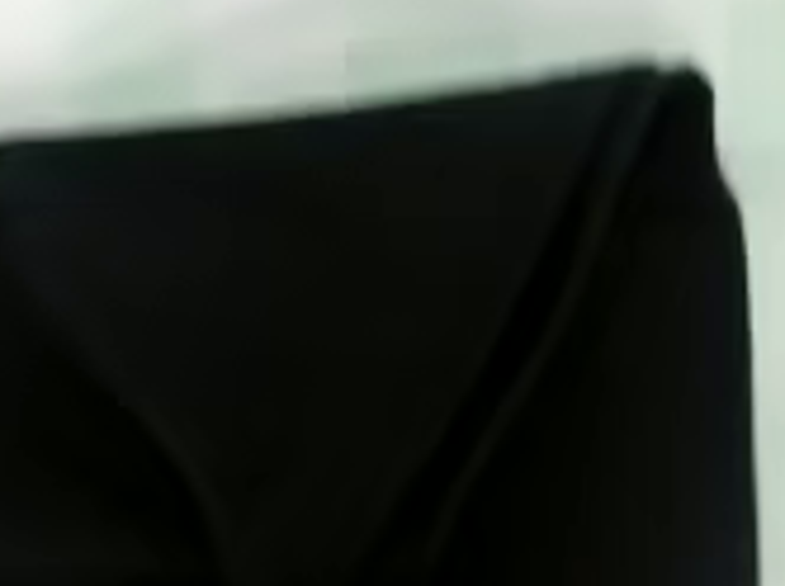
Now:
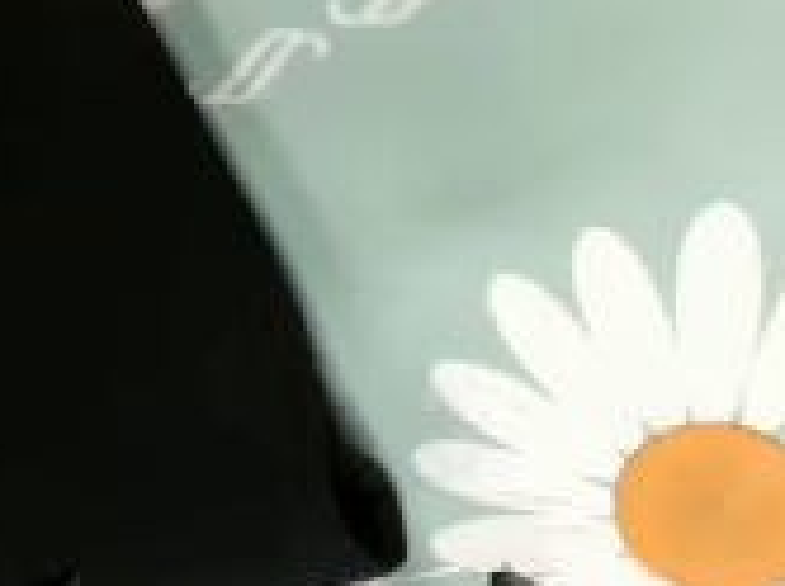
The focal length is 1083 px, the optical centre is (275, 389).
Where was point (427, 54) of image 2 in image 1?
out of view
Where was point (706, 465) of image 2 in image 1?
out of view
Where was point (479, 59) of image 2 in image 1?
out of view
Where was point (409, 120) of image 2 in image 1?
out of view
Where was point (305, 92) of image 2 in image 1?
out of view
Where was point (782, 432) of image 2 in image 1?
out of view
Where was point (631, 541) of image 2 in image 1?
out of view
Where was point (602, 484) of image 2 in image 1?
out of view
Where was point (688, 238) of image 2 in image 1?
out of view
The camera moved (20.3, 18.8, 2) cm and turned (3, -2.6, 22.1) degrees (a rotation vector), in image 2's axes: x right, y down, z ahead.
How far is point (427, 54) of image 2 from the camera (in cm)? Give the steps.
Match in image 1: out of view, so can't triangulate
Depth ≈ 20.7 cm
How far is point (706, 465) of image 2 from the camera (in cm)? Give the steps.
Match in image 1: out of view, so can't triangulate
Depth ≈ 21.6 cm
